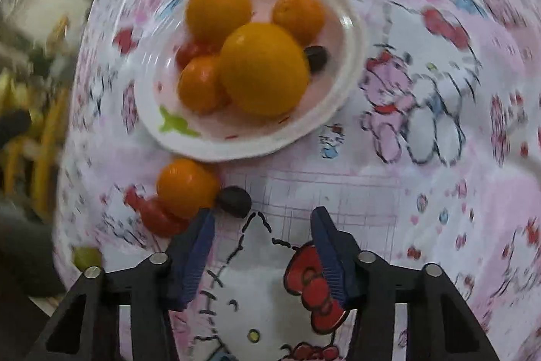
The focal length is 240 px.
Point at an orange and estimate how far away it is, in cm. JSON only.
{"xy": [264, 65], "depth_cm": 12.5}
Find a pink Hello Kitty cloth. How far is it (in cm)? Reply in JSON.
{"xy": [449, 156], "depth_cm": 11.7}
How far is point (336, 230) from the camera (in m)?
0.093
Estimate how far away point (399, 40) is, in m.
0.140
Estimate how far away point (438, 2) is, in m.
0.131
